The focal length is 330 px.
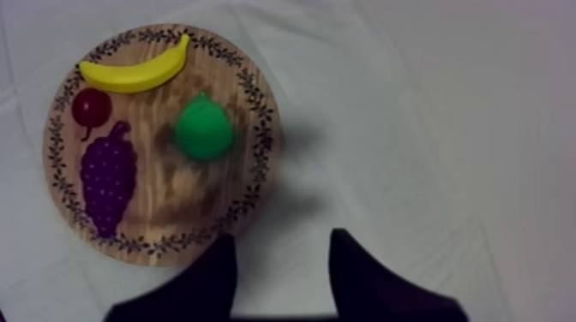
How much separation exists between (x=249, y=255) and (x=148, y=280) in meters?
0.13

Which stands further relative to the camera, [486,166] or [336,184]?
[486,166]

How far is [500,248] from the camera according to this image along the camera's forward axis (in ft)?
1.54

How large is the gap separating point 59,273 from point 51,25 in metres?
0.34

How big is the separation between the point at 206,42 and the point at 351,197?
0.902ft

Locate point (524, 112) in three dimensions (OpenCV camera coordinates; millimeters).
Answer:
(428, -94, 517)

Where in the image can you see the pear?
(203, 128)

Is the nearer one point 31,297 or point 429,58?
point 31,297

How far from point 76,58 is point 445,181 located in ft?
1.81

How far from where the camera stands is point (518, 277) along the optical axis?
474 mm

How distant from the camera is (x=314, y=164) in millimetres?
417

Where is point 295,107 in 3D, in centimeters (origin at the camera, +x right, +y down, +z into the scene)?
(-0.2, -7.0, 42.2)

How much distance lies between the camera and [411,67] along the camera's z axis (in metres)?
0.47

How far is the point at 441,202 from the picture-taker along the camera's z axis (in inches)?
17.93

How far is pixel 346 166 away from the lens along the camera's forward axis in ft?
1.40

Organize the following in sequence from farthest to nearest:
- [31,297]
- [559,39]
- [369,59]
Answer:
[559,39], [369,59], [31,297]

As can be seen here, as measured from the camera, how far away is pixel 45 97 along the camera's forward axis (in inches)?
13.46

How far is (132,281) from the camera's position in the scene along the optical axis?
0.34m
